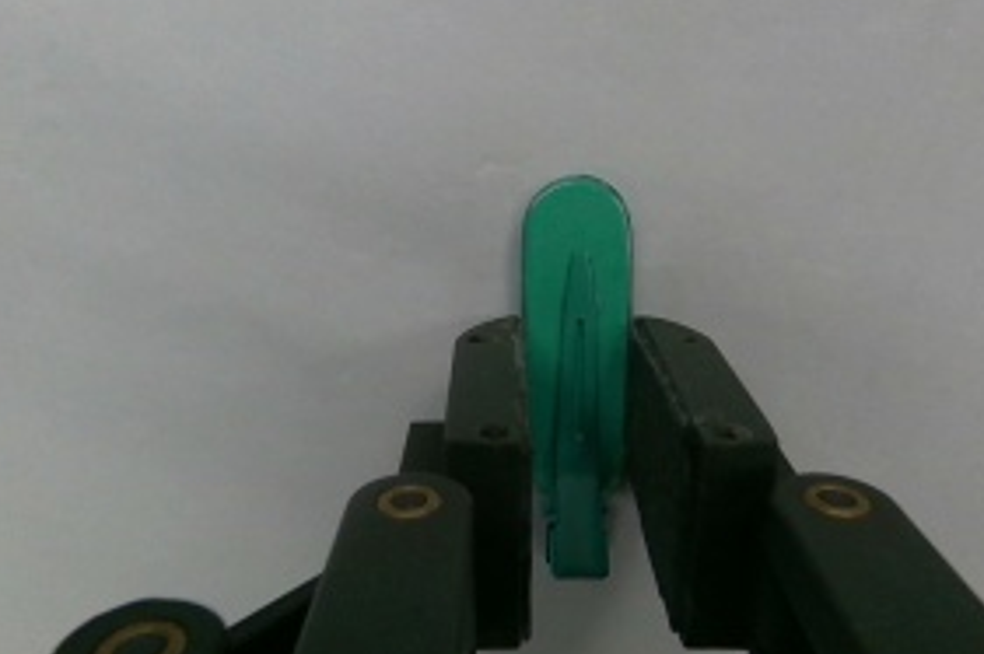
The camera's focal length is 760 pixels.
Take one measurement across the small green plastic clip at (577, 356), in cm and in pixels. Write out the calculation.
Actual size: about 5.2 cm
Opposite edges: (577, 176), (577, 578)
Size in the image = 578 - 176 = 402 px
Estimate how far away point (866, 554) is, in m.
0.064
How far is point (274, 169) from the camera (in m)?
0.106
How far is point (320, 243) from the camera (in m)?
0.107
